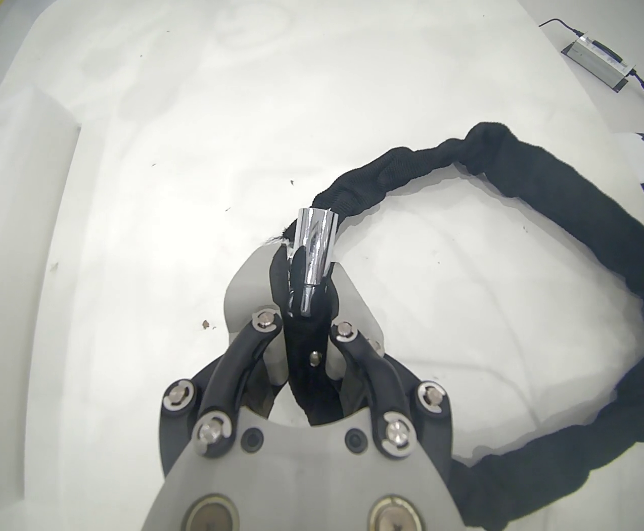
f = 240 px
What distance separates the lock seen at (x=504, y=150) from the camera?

13.8 cm

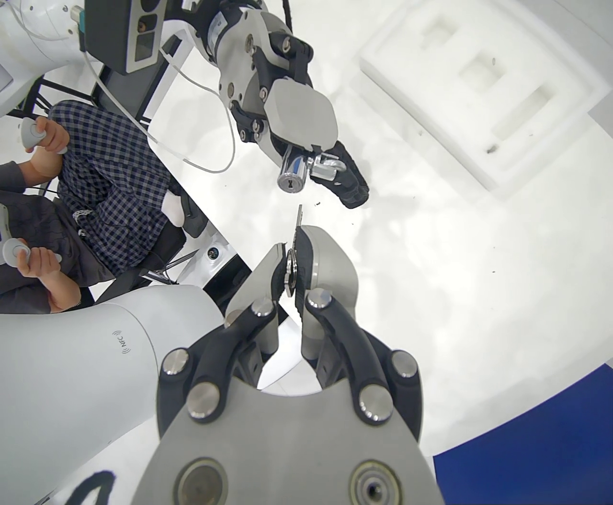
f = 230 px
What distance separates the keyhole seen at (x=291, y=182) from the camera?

15.2 cm

